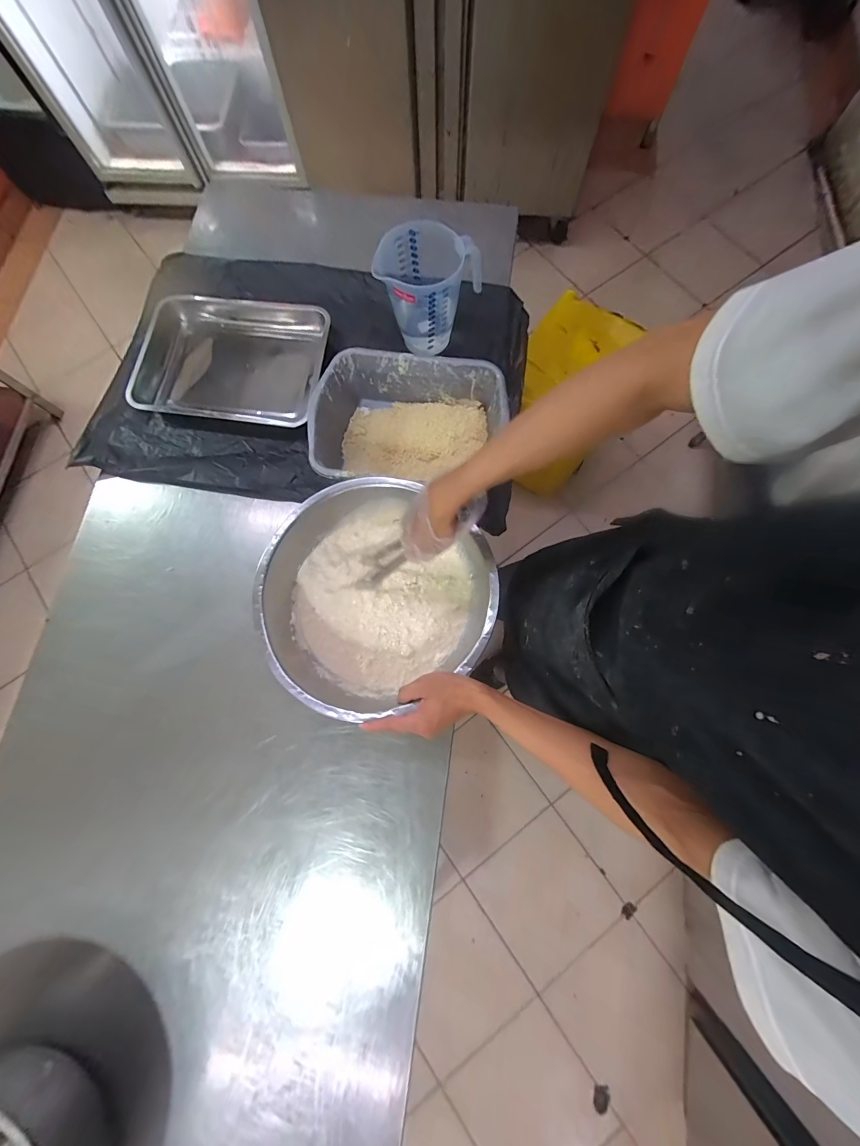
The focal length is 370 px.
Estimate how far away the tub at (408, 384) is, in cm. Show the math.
Endpoints: (307, 433), (502, 373)
Physical size: about 39.4 cm
Size in pixels = sqrt((502 - 307)^2 + (433 - 373)^2) = 204 px
Distance = focal length * physical size / size in pixels = 370 * 39.4 / 204 = 71.5 cm
